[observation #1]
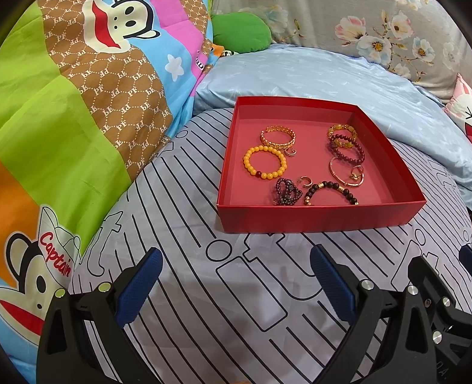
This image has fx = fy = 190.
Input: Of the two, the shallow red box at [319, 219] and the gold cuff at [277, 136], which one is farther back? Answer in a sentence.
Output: The more distant is the gold cuff.
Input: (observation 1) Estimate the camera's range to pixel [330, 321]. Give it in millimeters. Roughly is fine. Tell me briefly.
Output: Close to 120 mm.
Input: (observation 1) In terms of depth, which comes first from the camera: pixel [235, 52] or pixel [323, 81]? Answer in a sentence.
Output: It's pixel [323, 81].
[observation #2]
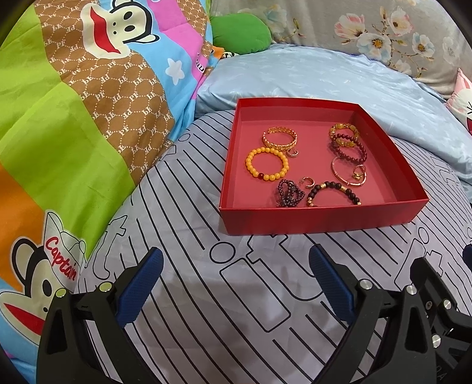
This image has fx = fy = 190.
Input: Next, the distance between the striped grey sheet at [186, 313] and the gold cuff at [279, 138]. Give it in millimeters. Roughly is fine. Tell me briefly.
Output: Around 277 mm.
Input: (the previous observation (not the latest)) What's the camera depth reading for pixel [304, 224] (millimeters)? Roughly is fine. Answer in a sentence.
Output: I'd say 167 mm.
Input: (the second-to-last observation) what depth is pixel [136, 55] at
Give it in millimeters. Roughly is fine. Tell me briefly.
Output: 226 mm, roughly.
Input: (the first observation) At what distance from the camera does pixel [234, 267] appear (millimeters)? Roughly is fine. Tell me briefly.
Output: Approximately 166 mm.
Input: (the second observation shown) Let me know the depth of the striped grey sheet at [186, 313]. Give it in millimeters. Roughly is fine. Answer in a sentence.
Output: It's about 142 mm away.
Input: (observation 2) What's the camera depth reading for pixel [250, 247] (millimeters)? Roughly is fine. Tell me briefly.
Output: Close to 180 mm.
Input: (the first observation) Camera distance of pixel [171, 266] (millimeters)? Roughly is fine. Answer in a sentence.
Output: Pixel [171, 266] sits about 169 mm away.
